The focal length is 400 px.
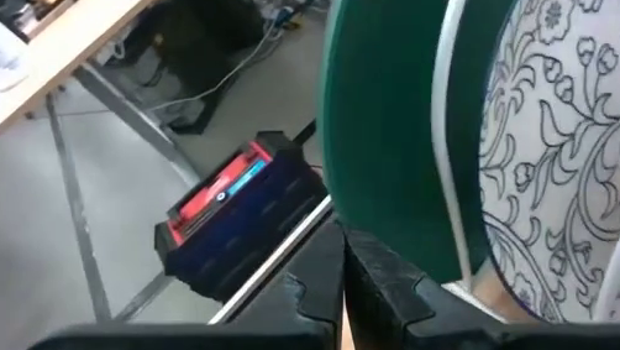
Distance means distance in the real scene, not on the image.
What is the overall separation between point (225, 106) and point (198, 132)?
0.208 m

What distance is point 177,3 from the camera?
201.5cm

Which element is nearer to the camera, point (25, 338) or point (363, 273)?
point (363, 273)

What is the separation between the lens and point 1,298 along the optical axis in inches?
86.76

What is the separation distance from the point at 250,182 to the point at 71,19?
3.902ft

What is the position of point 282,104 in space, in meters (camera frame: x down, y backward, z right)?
(-0.353, -2.004, -0.140)

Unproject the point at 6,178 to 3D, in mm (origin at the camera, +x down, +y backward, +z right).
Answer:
(30, -3142, -2423)

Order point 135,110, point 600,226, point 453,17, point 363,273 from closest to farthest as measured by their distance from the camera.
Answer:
1. point 363,273
2. point 453,17
3. point 600,226
4. point 135,110

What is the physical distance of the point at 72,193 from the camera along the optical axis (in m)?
2.498

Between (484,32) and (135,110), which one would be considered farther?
(135,110)

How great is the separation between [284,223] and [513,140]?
1157 mm

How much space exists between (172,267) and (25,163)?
274.0 cm

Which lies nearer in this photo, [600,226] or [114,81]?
[600,226]

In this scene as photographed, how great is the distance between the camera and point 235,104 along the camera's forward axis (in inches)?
86.66

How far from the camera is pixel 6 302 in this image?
2.152 metres

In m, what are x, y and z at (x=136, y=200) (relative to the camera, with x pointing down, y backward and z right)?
(0.137, -2.105, -0.919)

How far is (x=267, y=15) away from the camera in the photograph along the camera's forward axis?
2.520m

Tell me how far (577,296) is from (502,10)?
0.152m

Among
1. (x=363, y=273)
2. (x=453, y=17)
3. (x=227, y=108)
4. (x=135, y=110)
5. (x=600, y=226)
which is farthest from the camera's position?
(x=227, y=108)

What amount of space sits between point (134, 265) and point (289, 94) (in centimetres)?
109.6

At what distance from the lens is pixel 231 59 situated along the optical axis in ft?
7.795

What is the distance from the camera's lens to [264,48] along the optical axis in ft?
7.829

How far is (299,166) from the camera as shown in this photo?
1244 mm
